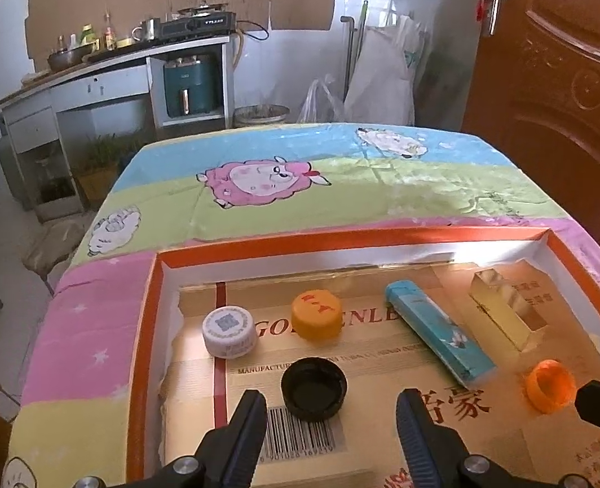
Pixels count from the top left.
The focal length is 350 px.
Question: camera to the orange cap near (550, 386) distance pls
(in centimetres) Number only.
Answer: 14.5

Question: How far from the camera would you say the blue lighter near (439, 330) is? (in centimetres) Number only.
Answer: 17.4

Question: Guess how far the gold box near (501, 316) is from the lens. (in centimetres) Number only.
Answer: 18.7

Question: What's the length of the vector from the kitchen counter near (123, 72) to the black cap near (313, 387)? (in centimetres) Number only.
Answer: 153.7

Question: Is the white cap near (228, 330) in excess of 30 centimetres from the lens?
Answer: No

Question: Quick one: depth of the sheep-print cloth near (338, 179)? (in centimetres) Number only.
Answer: 34.7

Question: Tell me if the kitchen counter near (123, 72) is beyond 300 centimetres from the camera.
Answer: No

